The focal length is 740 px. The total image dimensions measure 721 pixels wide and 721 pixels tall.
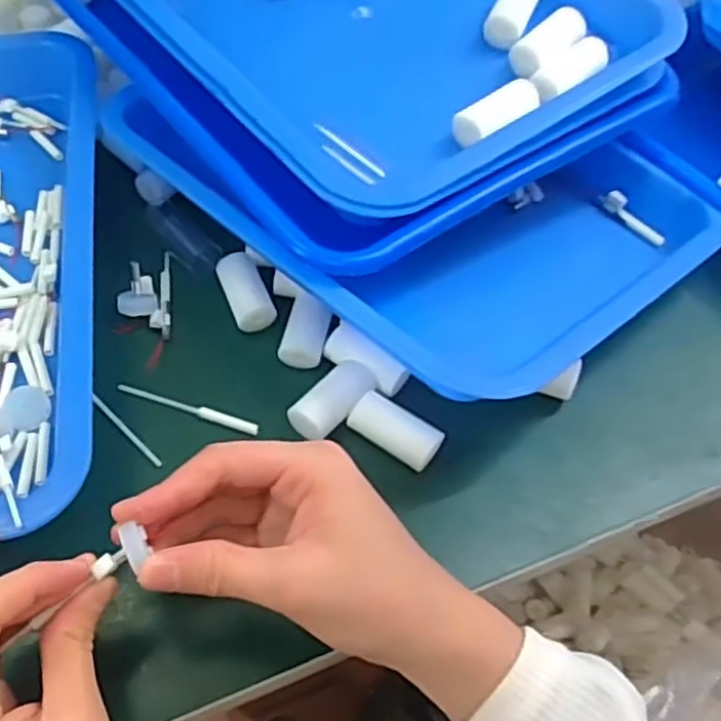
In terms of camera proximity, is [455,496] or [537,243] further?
[537,243]

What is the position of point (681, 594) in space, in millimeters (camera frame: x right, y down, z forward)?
(272, 209, 693)

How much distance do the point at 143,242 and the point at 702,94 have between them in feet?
1.170

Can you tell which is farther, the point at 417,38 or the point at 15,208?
the point at 417,38

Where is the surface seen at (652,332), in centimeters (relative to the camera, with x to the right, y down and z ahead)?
(14.0, -1.0, 40.6)

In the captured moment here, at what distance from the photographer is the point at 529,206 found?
17.45 inches

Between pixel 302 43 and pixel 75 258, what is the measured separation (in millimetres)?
181

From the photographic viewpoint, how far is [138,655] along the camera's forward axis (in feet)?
0.951

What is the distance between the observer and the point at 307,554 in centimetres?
25.4

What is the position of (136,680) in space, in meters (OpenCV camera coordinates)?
(-0.093, 0.134, 0.286)

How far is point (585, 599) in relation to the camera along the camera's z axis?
2.189 feet

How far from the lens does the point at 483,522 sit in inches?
14.28

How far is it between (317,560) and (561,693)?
95 millimetres

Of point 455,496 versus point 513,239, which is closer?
point 455,496

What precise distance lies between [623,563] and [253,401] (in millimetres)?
467

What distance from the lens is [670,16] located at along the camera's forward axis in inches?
16.81

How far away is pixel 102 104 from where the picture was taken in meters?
0.408

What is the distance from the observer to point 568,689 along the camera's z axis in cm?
26.2

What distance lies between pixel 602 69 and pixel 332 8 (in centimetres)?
15.0

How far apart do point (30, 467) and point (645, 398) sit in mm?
289

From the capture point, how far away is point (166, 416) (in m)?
0.349
